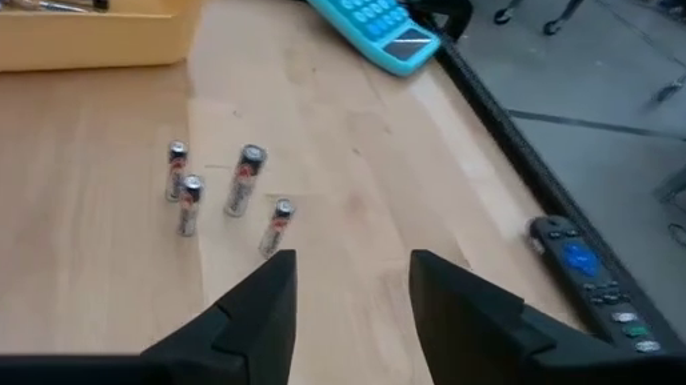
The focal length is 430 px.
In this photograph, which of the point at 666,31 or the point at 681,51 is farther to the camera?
the point at 666,31

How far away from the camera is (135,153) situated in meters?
0.273

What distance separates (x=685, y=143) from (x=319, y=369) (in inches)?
141.62

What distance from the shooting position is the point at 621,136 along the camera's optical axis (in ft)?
8.874

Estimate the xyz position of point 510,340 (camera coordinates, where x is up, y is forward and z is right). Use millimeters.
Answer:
(-21, 64, 24)

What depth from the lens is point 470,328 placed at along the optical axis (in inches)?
2.92

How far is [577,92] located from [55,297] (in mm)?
3284

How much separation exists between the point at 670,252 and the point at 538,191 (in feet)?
6.880

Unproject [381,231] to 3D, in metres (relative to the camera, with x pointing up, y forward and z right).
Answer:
(-0.027, 0.305, 0.026)

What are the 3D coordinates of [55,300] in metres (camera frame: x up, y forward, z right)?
(-0.052, 0.197, -0.138)

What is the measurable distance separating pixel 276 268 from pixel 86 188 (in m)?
0.204

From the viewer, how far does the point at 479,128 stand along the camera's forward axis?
45.2 cm

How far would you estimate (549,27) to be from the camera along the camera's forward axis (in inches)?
142.31

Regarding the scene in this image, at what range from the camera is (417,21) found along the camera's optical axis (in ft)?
1.780

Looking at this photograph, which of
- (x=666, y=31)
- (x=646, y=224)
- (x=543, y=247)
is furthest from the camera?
(x=666, y=31)

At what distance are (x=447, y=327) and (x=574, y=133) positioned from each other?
2765 millimetres

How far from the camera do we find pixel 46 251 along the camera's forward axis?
0.211 metres

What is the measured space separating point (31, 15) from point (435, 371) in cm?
30.7

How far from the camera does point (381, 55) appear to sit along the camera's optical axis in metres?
0.451

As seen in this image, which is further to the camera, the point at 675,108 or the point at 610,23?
the point at 610,23

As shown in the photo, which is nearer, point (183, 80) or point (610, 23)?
point (183, 80)

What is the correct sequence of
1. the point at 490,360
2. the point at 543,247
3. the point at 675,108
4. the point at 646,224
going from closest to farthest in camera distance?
the point at 490,360
the point at 543,247
the point at 646,224
the point at 675,108

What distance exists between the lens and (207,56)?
0.374 metres
